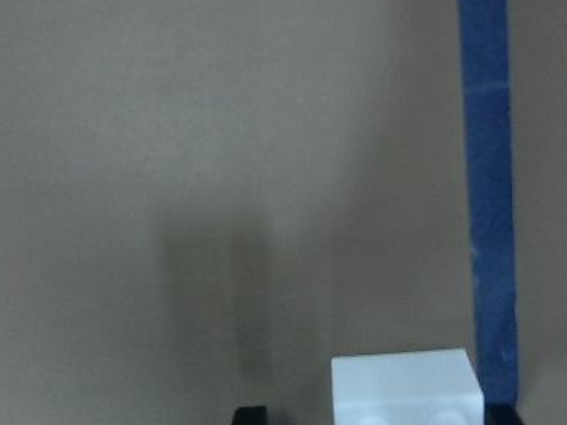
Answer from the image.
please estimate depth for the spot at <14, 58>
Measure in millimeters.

137

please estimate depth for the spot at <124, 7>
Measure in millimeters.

133

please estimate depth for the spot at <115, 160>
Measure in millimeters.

144

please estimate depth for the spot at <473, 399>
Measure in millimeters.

135

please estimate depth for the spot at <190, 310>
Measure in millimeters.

154

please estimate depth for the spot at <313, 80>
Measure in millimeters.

136

